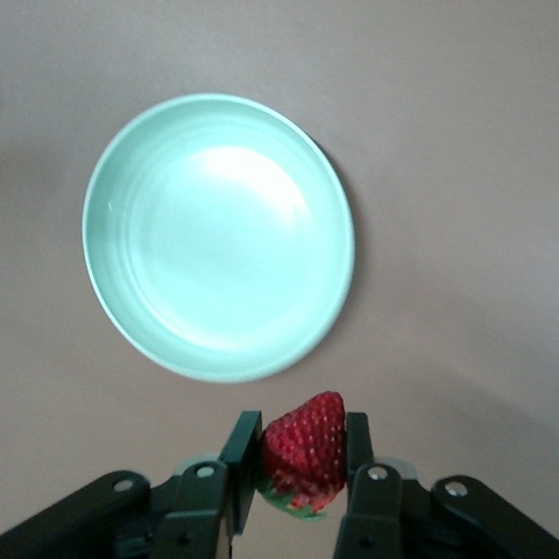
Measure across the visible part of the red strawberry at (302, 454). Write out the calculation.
Actual span ~ 3.3 cm
Edge pixels: (302, 405), (302, 517)
Span in pixels = 517 - 405 = 112 px
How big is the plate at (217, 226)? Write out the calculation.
Actual span ~ 20.0 cm
Edge pixels: (218, 94), (218, 381)
Span in pixels = 381 - 94 = 287 px
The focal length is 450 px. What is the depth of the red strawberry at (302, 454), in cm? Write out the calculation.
Depth = focal length * actual span / span in pixels = 450 * 3.3 / 112 = 13.3 cm
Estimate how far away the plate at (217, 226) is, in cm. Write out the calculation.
Depth = focal length * actual span / span in pixels = 450 * 20.0 / 287 = 31.4 cm
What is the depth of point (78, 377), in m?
0.377
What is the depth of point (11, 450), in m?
0.401
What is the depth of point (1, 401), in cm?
39.4
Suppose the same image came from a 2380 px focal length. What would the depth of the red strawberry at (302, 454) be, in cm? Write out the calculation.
Depth = focal length * actual span / span in pixels = 2380 * 3.3 / 112 = 70.1 cm
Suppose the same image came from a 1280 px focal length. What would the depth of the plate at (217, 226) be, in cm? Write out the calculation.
Depth = focal length * actual span / span in pixels = 1280 * 20.0 / 287 = 89.2 cm
